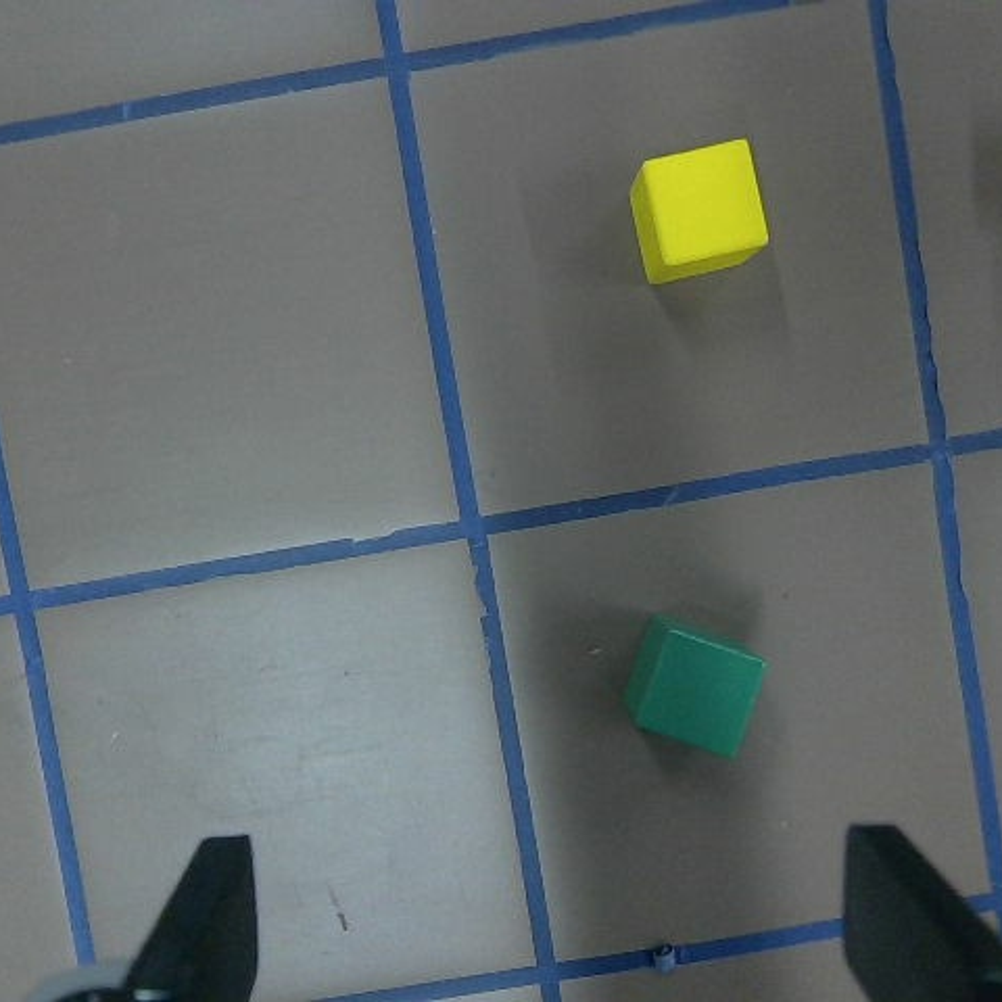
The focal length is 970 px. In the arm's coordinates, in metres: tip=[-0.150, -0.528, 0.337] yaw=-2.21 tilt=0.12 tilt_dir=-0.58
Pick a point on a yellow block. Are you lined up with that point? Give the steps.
Yellow block: at (696, 199)
Where the gripper would land: (502, 618)
Error right in the picture ≈ 0.091 m
Error up in the picture ≈ 0.196 m
Picture right, in the arm's axes = (cos(yaw), sin(yaw)) = (cos(-2.21), sin(-2.21)) = (-0.597, -0.803)
Picture up, in the arm's axes = (-sin(yaw), cos(yaw)) = (0.803, -0.597)
Move = error right · picture right + error up · picture up = 0.091 · (-0.597, -0.803) + 0.196 · (0.803, -0.597) = (0.103, -0.190) m
Target = tip + move = (-0.150, -0.528) + (0.103, -0.190) = (-0.047, -0.718) m
Distance to move = √(0.103² + (-0.190)²) = 0.216 m
Lined up (within 0.02 m)? 0.216 ≥ 0.02, so no
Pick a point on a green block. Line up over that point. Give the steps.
Green block: at (696, 683)
Where the gripper would land: (502, 618)
Error right in the picture ≈ 0.088 m
Error up in the picture ≈ -0.026 m
Picture right, in the arm's axes = (cos(yaw), sin(yaw)) = (cos(-2.21), sin(-2.21)) = (-0.597, -0.803)
Picture up, in the arm's axes = (-sin(yaw), cos(yaw)) = (0.803, -0.597)
Move = error right · picture right + error up · picture up = 0.088 · (-0.597, -0.803) + (-0.026) · (0.803, -0.597) = (-0.073, -0.055) m
Target = tip + move = (-0.150, -0.528) + (-0.073, -0.055) = (-0.223, -0.583) m
Distance to move = √((-0.073)² + (-0.055)²) = 0.091 m
Lined up before moving (within 0.02 m)? 0.091 ≥ 0.02, so no
